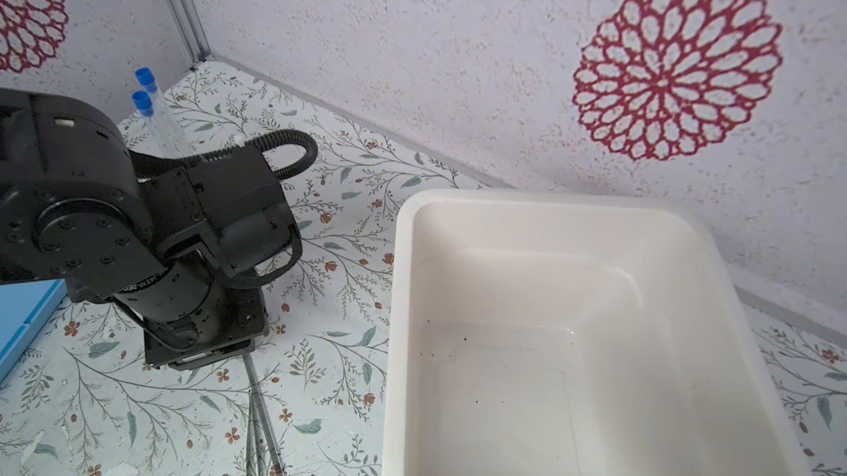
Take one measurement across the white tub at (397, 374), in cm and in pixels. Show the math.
Real size ≈ 23.6 cm
Edges: (384, 413), (784, 413)
Apparent size = 784 - 384 = 400 px
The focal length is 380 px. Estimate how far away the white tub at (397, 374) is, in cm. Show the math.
Depth = focal length * real size / apparent size = 380 * 23.6 / 400 = 22.4 cm
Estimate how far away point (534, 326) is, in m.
0.435
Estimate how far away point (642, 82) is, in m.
0.393
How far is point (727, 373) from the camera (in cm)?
24.8
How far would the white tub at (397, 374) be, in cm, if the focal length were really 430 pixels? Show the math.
Depth = focal length * real size / apparent size = 430 * 23.6 / 400 = 25.4 cm
